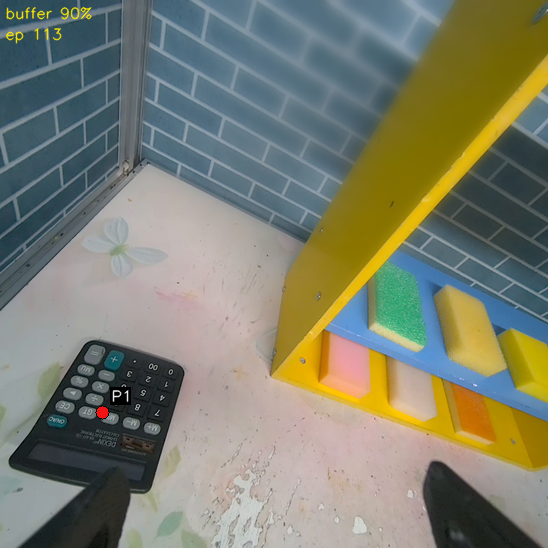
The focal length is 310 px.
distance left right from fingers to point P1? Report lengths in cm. 17.3 cm to the left
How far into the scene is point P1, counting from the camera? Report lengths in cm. 32.0 cm
